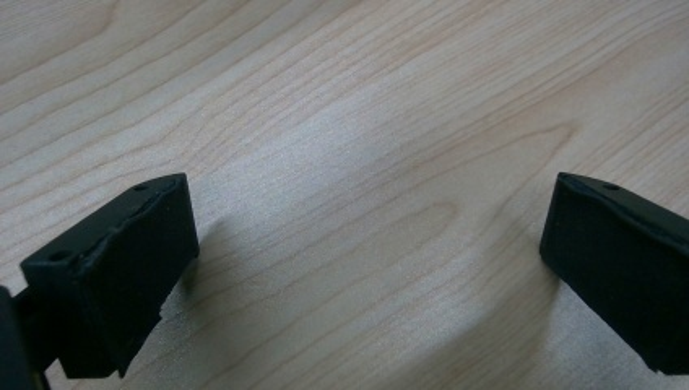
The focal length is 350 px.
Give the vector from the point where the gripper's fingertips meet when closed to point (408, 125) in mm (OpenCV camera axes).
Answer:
(11, -24, 1)

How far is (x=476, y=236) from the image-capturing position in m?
0.099

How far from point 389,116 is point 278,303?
0.216 ft

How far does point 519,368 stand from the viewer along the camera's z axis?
0.087 meters

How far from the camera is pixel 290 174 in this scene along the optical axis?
0.346ft

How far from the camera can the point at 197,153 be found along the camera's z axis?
0.353 feet

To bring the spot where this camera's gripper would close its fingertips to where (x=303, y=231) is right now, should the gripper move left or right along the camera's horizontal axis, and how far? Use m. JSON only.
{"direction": "left", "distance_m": 0.022}

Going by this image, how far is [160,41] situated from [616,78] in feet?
0.523

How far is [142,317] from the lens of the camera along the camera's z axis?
0.065 meters

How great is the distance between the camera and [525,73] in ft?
0.396

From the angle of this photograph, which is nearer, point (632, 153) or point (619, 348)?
point (619, 348)

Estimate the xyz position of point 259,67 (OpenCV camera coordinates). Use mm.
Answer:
(-29, -44, 120)

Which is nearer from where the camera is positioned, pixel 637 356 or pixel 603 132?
pixel 637 356

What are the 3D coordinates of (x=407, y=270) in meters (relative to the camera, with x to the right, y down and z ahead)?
(0.017, 0.020, 0.096)

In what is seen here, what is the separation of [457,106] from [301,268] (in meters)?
0.072

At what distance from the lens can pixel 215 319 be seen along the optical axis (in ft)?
0.297

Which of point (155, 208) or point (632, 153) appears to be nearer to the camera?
point (155, 208)

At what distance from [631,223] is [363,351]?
63 millimetres

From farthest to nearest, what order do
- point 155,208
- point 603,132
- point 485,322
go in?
point 603,132 > point 485,322 > point 155,208

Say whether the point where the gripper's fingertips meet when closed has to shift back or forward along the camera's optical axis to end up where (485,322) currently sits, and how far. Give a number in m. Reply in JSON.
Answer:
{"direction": "back", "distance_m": 0.021}

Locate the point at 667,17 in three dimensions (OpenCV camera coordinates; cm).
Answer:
(12.0, -6.6, 13.1)

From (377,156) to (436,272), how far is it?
3.8 centimetres

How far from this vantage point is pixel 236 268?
9.5cm

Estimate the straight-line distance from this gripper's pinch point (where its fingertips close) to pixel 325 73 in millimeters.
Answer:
47

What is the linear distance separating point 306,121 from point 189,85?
0.042 metres

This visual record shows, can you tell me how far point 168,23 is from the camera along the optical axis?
0.413 ft

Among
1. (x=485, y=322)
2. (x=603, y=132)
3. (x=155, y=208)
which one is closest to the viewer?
(x=155, y=208)
